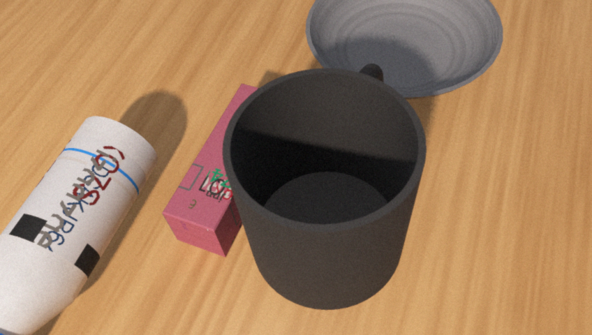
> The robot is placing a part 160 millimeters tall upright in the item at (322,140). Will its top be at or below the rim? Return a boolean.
false
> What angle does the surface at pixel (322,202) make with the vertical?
90 degrees
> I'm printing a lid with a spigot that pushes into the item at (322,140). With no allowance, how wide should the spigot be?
79 millimeters
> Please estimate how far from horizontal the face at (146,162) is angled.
85 degrees
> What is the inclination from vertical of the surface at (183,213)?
89 degrees
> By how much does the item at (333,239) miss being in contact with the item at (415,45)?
18 millimeters
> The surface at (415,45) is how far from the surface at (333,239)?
217 millimeters
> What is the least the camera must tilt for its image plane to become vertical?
56 degrees
